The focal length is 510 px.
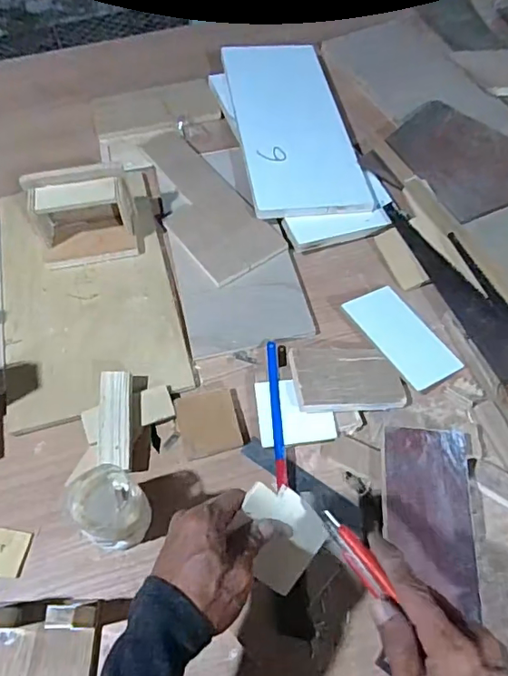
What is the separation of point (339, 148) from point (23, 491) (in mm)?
657

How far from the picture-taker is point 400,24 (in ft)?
3.419

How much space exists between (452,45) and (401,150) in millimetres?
393

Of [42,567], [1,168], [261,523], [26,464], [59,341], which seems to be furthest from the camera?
[1,168]

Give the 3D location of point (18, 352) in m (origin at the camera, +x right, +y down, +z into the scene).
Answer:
(-0.299, 0.019, 0.653)

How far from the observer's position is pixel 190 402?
0.601 meters

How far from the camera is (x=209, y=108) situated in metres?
0.912

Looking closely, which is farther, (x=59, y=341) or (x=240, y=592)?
(x=59, y=341)

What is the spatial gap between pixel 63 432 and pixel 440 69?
36.51 inches

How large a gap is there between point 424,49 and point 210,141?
49.4cm

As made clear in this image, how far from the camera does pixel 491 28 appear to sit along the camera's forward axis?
104.1 cm

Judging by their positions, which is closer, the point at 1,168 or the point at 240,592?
the point at 240,592

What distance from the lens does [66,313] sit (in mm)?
667

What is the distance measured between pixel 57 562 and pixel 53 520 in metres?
0.043

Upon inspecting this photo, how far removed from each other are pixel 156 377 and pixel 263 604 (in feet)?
0.896

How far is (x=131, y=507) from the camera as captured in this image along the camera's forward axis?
0.485m

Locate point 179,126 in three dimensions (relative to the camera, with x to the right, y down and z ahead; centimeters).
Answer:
(-12.4, -35.0, 85.1)

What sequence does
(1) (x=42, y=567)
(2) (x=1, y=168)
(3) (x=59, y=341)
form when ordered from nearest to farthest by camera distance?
(1) (x=42, y=567), (3) (x=59, y=341), (2) (x=1, y=168)

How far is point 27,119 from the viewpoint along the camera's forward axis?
0.848 meters

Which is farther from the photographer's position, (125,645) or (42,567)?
(42,567)

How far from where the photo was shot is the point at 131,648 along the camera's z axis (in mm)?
322

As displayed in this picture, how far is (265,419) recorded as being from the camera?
2.000 feet

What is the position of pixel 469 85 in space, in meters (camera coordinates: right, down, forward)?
(0.398, -0.467, 0.951)
